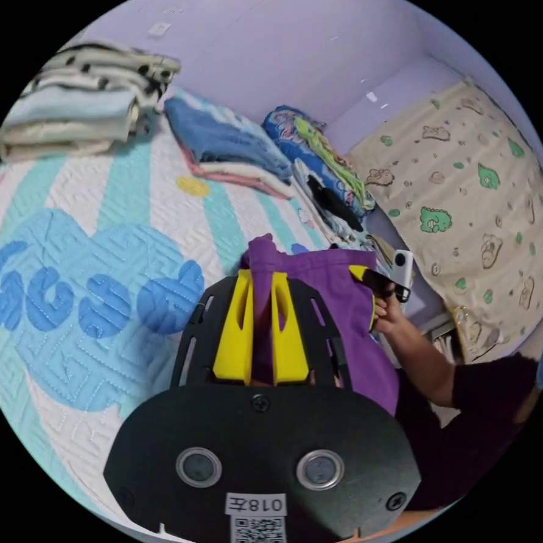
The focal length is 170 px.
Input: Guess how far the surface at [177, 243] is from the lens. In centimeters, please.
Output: 21.5 centimeters.
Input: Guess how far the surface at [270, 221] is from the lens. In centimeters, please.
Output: 42.4 centimeters.
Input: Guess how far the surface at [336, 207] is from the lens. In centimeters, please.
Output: 65.4 centimeters.
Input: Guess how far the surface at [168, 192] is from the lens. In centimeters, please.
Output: 24.3 centimeters.
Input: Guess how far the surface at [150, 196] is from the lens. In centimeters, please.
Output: 21.6 centimeters.
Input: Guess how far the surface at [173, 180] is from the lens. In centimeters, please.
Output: 26.2 centimeters.
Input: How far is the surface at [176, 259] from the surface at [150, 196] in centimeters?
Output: 12.4 centimeters.
